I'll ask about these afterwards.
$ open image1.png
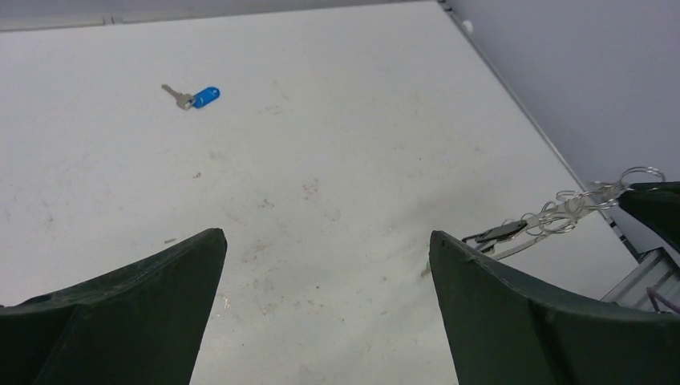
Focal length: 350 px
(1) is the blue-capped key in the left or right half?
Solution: Left.
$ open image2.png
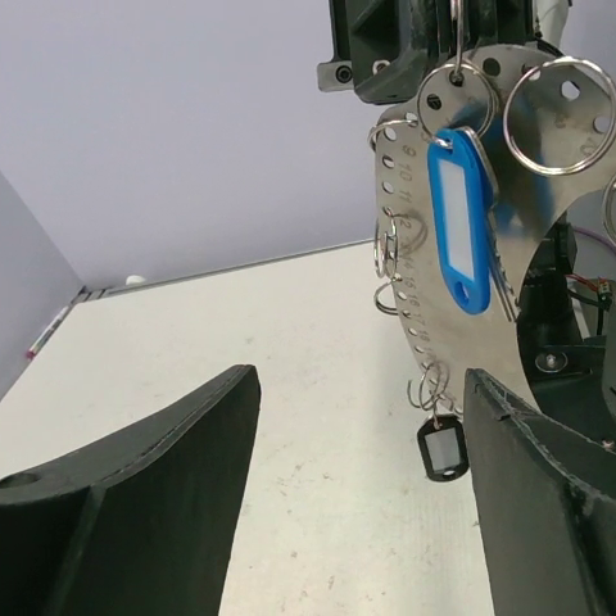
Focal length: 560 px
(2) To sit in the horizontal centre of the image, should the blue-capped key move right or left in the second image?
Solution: Left.
